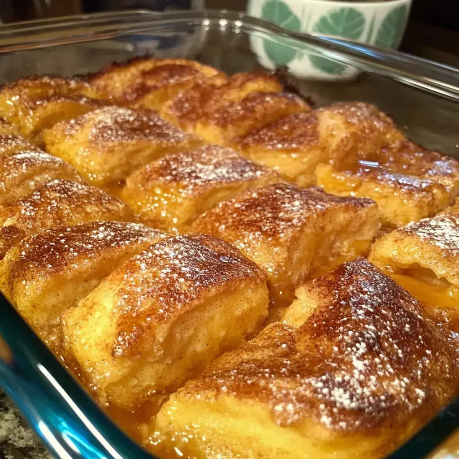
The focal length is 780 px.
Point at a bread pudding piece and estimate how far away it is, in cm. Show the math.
Position in the image: (164, 317)
Edges: (81, 368), (254, 264)
Size in the image = √((254 - 81)² + (368 - 264)²) = 202 px
Real size ≈ 7.5 cm
Depth = focal length × real size / size in the image = 780 × 7.5 / 202 = 29.0 cm
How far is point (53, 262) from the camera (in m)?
0.307
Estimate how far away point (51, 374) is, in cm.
24.0
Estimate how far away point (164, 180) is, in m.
0.394
